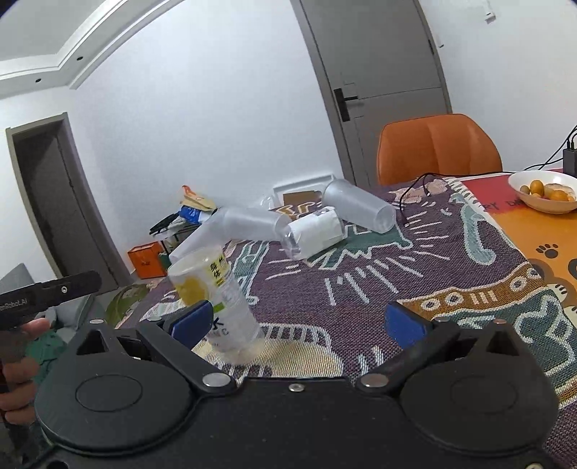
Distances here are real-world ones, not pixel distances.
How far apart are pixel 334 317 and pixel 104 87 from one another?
2673 mm

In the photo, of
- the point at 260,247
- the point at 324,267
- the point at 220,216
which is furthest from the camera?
the point at 220,216

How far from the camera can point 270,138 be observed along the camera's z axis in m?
1.77

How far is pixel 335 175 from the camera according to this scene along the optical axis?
5.920 ft

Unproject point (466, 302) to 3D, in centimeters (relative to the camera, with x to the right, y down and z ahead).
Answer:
(18.0, 6.7, 23.9)

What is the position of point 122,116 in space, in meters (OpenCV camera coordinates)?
(-1.503, -1.061, 1.792)

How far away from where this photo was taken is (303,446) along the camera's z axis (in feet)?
0.12

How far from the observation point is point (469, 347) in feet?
0.24

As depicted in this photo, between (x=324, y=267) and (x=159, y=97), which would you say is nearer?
(x=324, y=267)

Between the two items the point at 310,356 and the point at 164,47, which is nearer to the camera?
the point at 310,356

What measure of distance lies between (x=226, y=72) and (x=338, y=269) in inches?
70.72

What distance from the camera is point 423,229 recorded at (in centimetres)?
41.1

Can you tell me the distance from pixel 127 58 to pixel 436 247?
2.55m

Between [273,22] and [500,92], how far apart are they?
145.7 cm

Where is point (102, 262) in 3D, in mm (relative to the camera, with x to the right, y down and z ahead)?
(-2025, 243, 2284)

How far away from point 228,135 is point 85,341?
1.95m

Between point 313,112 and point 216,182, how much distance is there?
0.89 meters

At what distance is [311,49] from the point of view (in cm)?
143.3

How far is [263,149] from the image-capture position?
1.81m

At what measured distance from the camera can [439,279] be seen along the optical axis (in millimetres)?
287

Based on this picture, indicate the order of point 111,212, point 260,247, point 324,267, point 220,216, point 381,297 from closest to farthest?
point 381,297, point 324,267, point 260,247, point 220,216, point 111,212

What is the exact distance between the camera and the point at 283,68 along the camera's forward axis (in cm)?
152.5

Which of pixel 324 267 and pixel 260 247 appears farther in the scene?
pixel 260 247
